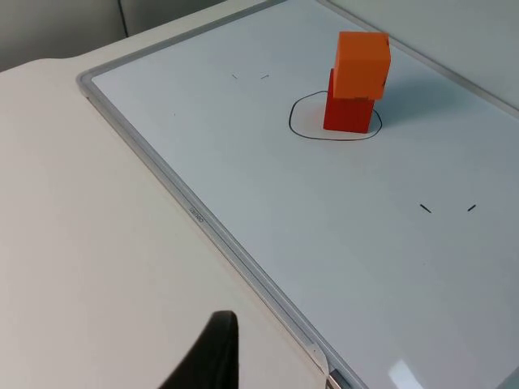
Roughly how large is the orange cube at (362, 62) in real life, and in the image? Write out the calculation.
True size ≈ 6.5 cm
Opposite edges: (361, 97), (363, 32)
Size in the image = sqrt((363 - 361)^2 + (97 - 32)^2) = 65 px
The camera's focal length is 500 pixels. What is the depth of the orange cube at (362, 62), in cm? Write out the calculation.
Distance = focal length * true size / size in the image = 500 * 6.5 / 65 = 50.0 cm
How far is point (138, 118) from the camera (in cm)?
59.9
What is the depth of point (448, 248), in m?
0.466
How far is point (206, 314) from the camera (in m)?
0.430
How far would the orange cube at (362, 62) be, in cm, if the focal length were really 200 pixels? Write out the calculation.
Distance = focal length * true size / size in the image = 200 * 6.5 / 65 = 20.0 cm
